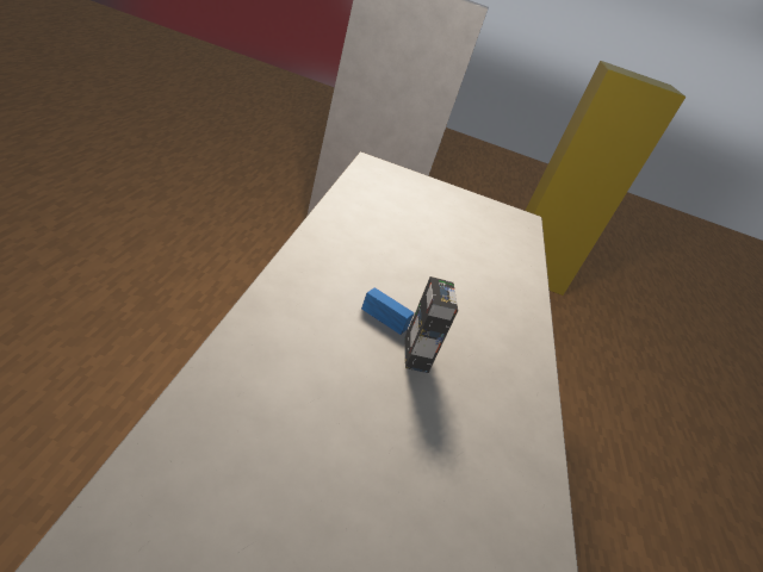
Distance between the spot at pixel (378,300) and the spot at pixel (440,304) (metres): 0.155
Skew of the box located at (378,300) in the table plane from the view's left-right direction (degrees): 34
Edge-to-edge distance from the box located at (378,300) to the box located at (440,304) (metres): 0.009
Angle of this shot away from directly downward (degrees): 55
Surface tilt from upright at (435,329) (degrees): 0
